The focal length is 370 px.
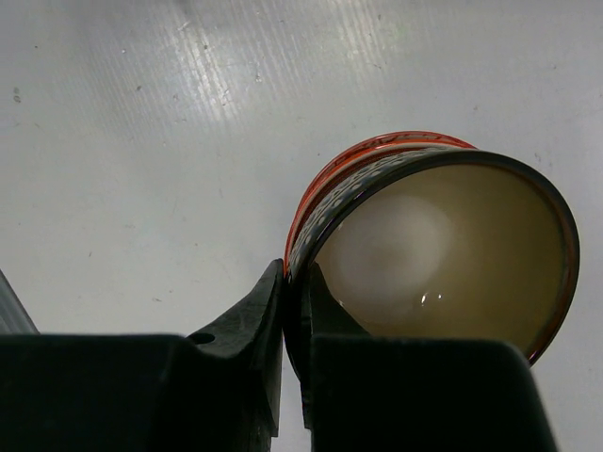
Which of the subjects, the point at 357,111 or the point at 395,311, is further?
the point at 357,111

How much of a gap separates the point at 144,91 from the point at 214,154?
58 mm

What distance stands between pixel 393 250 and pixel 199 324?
0.179 m

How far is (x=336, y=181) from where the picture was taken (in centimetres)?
14.3

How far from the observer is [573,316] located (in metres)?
0.253

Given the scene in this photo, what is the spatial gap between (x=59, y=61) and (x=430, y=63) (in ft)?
0.749

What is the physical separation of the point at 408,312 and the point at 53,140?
0.821 feet

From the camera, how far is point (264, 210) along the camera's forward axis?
0.249m

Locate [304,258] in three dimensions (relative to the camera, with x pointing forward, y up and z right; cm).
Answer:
(12.0, -1.1, -0.1)

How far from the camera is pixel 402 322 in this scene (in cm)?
17.1

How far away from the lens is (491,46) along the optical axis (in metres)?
0.209

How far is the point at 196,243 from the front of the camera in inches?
10.24

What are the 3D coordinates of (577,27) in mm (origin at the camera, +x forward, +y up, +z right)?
(203, 109, 148)

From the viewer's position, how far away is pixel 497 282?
156mm

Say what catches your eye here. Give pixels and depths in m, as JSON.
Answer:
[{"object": "top patterned bowl", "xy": [432, 254], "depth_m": 0.163}]

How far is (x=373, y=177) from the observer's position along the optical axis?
0.115m

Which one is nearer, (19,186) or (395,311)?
(395,311)
